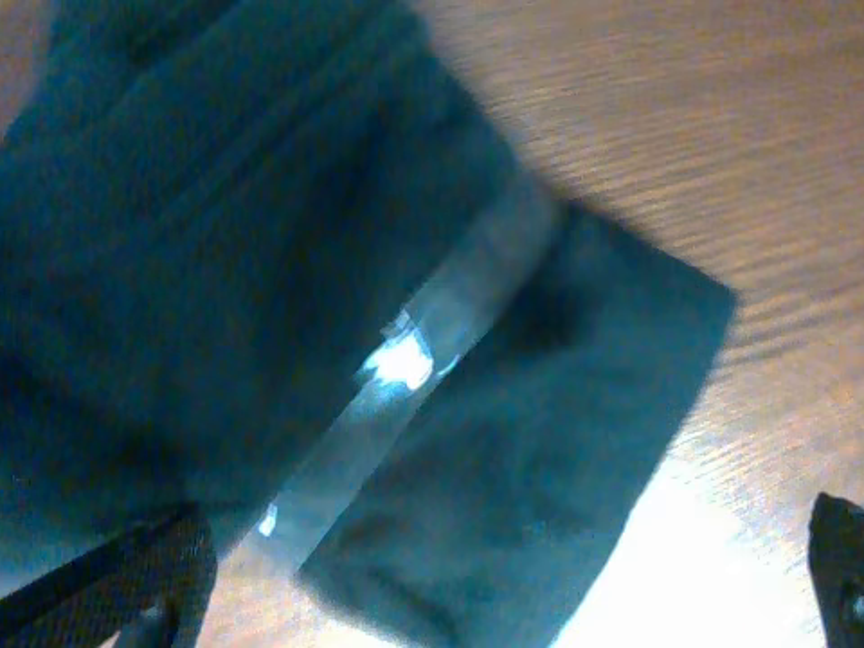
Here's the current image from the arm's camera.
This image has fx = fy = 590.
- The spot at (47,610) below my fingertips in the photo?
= yes
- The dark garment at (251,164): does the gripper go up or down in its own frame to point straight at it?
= up
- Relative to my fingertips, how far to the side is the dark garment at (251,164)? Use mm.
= left by 54
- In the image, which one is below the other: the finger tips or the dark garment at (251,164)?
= the finger tips
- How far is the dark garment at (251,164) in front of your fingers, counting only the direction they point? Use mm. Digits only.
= 61
